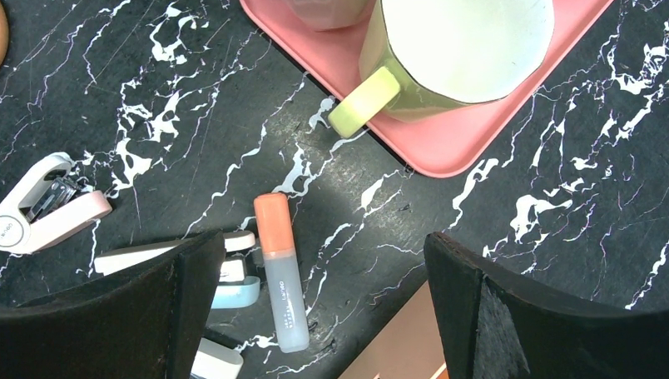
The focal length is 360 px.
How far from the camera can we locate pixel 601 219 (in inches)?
11.63

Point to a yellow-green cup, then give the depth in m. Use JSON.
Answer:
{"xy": [453, 51], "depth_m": 0.166}

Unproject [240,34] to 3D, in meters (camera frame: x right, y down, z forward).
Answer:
(-0.068, -0.113, 0.266)

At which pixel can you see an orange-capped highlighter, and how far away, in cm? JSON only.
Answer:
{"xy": [281, 268], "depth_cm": 25.7}

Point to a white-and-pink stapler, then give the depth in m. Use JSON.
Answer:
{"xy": [38, 209], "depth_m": 0.238}

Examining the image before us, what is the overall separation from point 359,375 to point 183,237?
16.4 centimetres

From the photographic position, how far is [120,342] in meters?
0.079

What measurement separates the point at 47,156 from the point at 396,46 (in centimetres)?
25.4

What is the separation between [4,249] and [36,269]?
0.034m

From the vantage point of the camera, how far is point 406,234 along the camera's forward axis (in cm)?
28.2

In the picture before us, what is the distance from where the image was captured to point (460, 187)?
28.4 cm

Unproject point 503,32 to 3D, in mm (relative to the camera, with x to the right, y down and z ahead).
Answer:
(81, -75, 171)

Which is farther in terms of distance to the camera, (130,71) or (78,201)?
(130,71)

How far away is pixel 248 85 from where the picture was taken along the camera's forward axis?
0.877 ft

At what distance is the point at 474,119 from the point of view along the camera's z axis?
0.279 meters

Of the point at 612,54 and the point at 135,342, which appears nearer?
the point at 135,342

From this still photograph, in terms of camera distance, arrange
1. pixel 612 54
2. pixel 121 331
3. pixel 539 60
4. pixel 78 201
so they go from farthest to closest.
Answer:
pixel 612 54 > pixel 78 201 > pixel 539 60 > pixel 121 331

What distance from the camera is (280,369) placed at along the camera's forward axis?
0.277 metres

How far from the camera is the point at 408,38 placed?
0.529 ft

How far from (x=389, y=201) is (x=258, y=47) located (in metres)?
0.151
